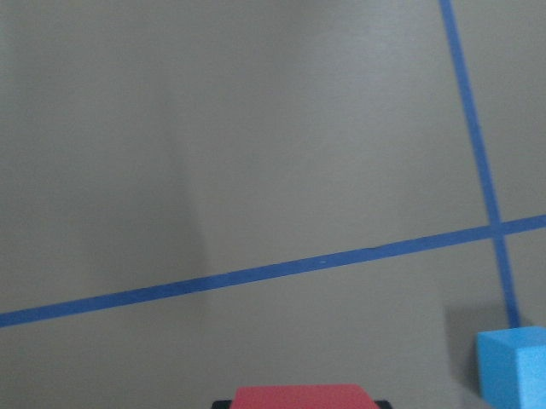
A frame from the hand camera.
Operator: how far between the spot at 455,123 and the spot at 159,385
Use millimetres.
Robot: 299 millimetres
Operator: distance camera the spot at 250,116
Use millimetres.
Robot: 307 millimetres
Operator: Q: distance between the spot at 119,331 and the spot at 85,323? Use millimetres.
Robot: 26 millimetres
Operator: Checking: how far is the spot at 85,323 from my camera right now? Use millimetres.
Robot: 288 millimetres
